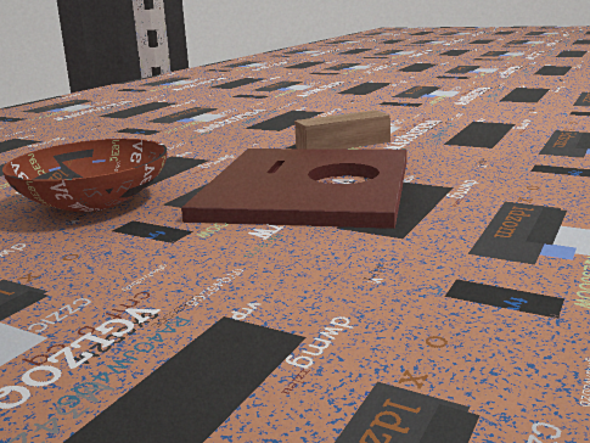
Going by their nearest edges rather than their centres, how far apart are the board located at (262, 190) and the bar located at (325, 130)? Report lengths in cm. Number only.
1.6
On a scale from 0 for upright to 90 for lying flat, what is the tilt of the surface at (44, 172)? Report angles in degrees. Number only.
42
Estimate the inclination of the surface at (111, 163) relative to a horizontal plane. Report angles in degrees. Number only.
44
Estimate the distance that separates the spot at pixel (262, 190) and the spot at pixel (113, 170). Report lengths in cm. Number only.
11.5
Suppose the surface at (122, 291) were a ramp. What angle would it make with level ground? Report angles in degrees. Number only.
0
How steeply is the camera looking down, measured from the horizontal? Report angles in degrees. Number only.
21
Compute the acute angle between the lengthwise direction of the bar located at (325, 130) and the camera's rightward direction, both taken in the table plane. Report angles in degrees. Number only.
21
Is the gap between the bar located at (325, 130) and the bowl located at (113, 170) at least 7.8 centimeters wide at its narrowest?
Yes
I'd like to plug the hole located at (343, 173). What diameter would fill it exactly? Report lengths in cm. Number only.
4.5
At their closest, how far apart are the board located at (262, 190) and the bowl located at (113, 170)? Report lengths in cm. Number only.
2.8
